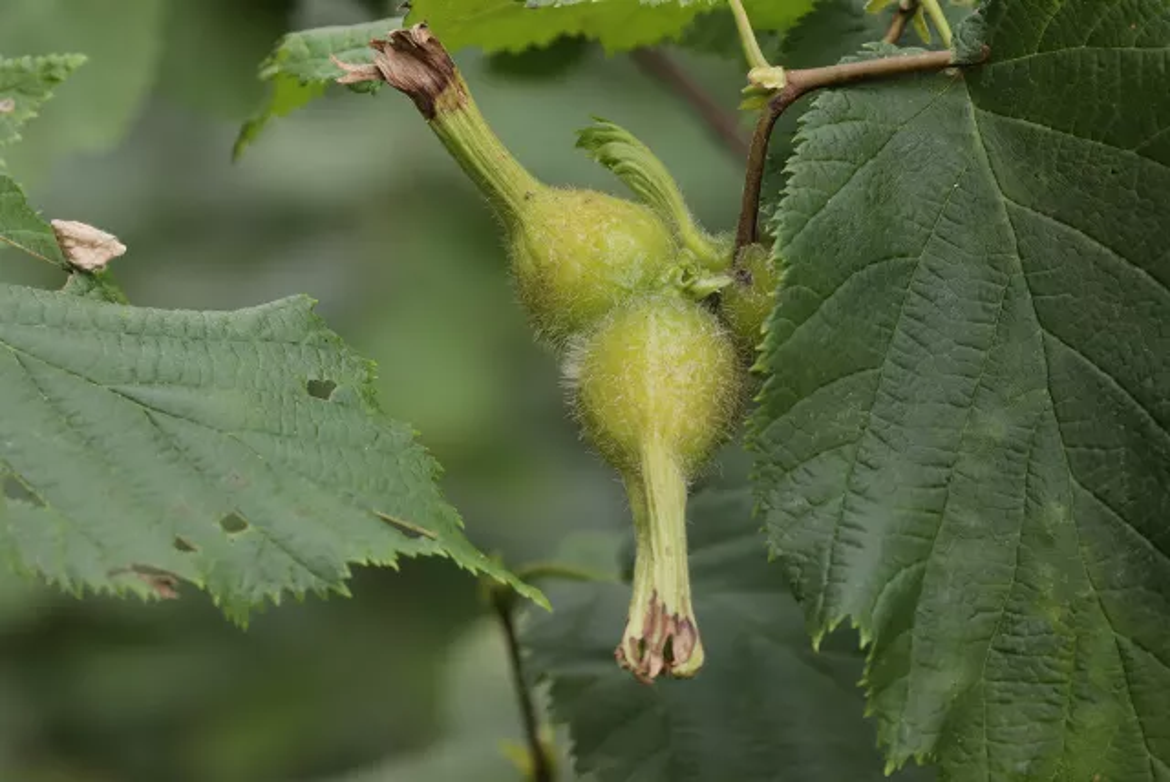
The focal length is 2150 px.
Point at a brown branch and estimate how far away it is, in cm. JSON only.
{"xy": [803, 88], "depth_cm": 23.1}
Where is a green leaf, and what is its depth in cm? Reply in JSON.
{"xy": [309, 70], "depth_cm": 26.5}
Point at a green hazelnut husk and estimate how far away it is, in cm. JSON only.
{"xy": [659, 452], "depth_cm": 22.9}
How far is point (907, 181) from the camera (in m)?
0.231
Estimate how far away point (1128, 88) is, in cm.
22.5
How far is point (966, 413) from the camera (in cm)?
22.5
